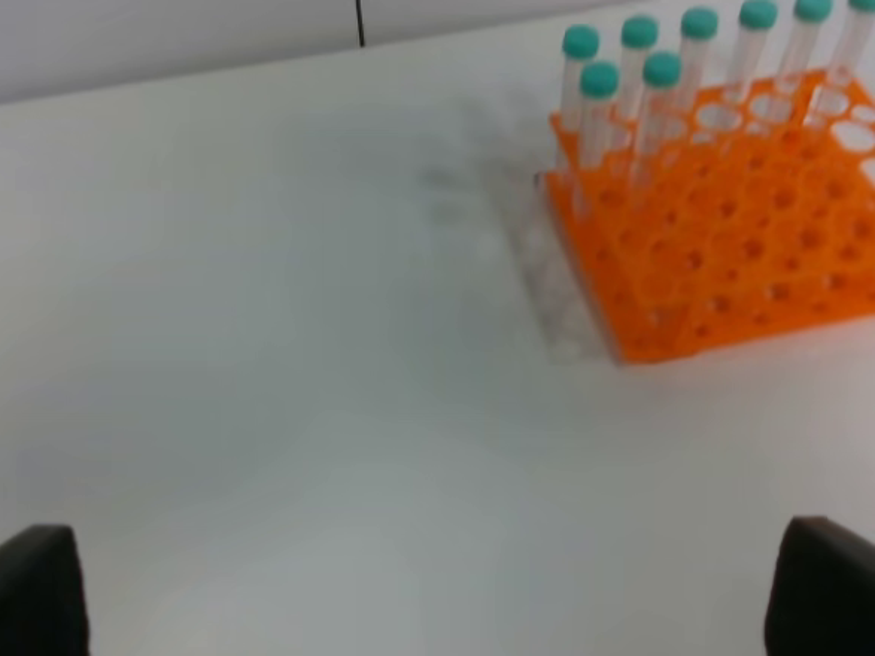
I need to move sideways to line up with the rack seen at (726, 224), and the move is 16.7 cm right.
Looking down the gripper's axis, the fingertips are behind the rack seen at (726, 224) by 36.7 cm.
